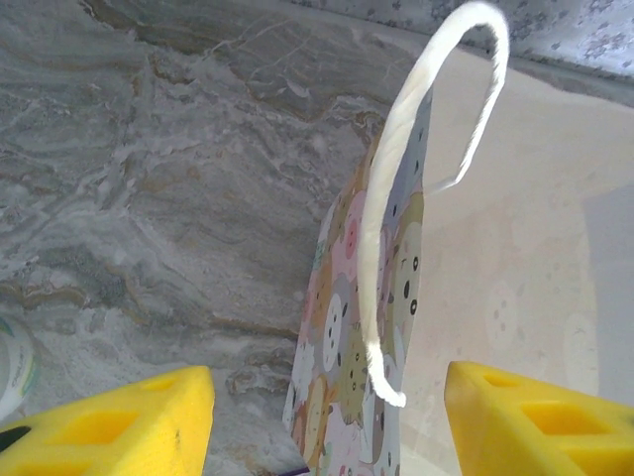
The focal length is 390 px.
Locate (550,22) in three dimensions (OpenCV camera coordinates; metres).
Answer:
(0.291, -0.275, 0.489)

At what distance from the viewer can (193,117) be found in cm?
41.7

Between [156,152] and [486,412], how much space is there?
1.331 ft

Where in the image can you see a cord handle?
(396, 149)

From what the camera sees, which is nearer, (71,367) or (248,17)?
(71,367)

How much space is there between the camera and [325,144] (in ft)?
1.448

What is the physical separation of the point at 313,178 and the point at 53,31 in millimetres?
315

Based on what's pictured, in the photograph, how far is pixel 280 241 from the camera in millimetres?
407

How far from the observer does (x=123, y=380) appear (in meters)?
0.350

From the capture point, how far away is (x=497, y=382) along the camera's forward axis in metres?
0.078

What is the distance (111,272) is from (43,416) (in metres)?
0.336

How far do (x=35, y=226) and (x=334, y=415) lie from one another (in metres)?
0.333

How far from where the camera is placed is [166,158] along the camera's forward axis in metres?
0.402

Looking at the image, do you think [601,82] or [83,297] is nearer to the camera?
[83,297]

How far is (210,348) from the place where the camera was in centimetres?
37.0

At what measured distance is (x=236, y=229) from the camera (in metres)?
0.400

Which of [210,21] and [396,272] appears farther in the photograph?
[210,21]

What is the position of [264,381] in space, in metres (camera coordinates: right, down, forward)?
(-0.055, 0.137, 0.374)
